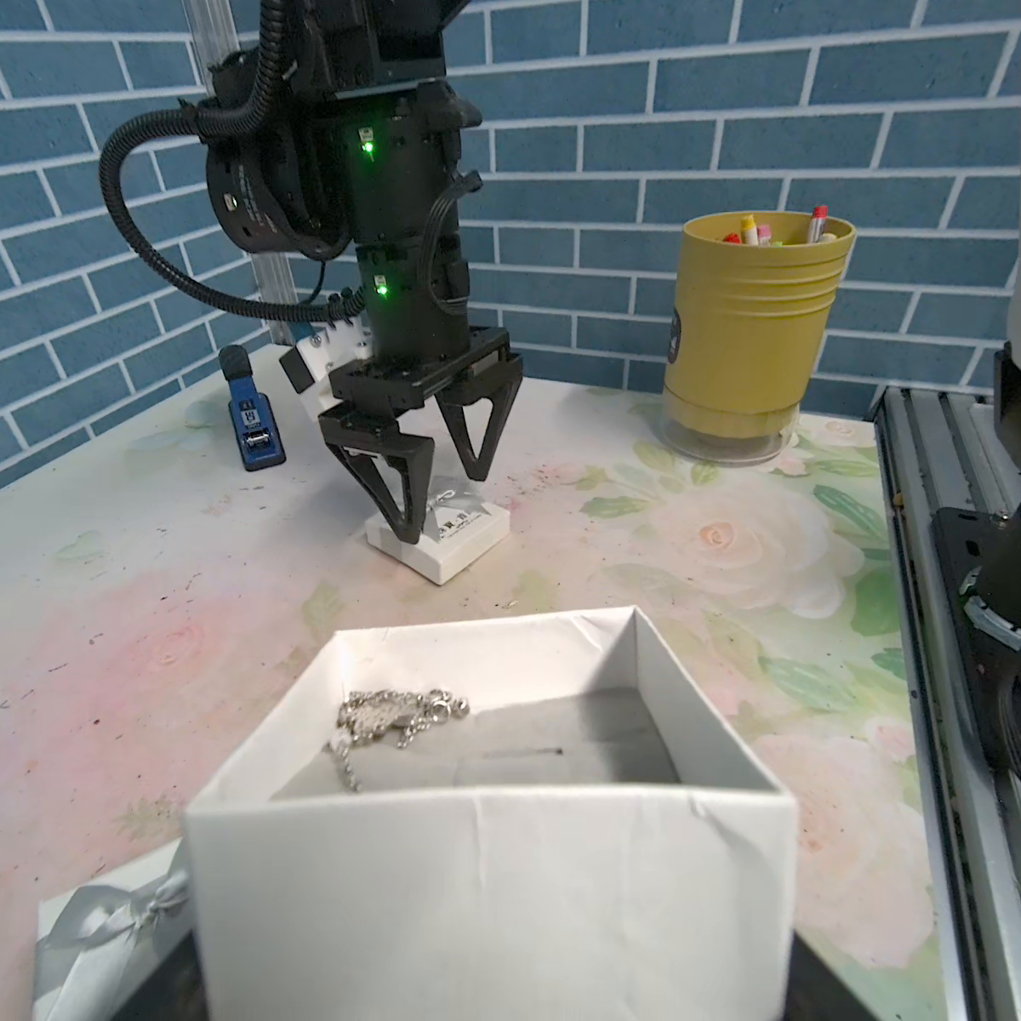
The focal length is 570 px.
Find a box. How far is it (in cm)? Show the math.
Pixel: (482, 882)
Endpoints: (185, 814), (797, 814)
Size in pixels = 797 - 185 = 612 px
Real size ~ 6.6 cm
Distance from the camera = focal length * real size / size in pixels = 570 * 6.6 / 612 = 6.1 cm
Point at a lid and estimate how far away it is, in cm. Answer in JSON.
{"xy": [460, 545], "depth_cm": 38.1}
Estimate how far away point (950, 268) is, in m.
0.486
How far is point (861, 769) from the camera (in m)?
0.271
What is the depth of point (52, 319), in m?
0.544
